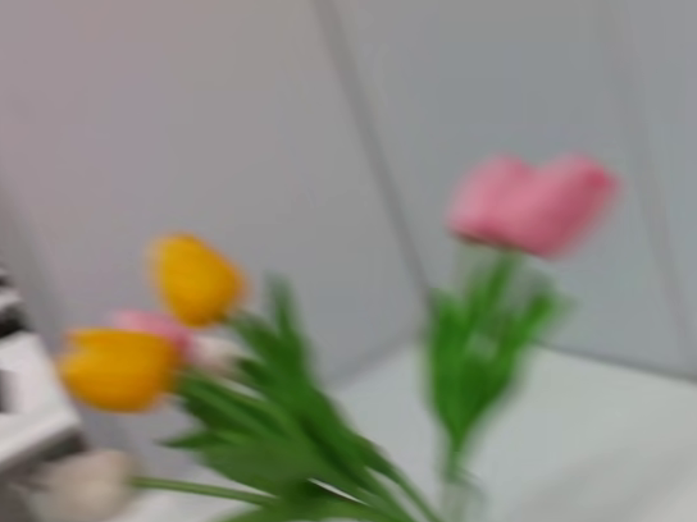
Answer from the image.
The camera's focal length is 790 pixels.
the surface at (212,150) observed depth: 87.2 centimeters
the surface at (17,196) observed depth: 78.4 centimeters
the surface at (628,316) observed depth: 76.3 centimeters
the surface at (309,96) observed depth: 92.1 centimeters
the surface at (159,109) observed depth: 84.3 centimeters
